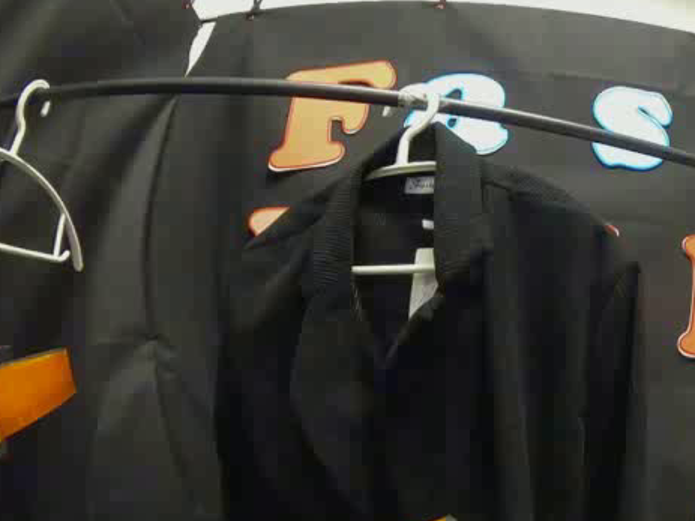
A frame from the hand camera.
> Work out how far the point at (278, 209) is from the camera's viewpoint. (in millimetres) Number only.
1118
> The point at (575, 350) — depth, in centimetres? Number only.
28.7
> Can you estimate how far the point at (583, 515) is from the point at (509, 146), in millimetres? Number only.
952
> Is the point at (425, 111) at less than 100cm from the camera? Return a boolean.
true
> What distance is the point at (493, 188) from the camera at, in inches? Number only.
13.5
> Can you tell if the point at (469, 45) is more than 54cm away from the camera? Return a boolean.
true
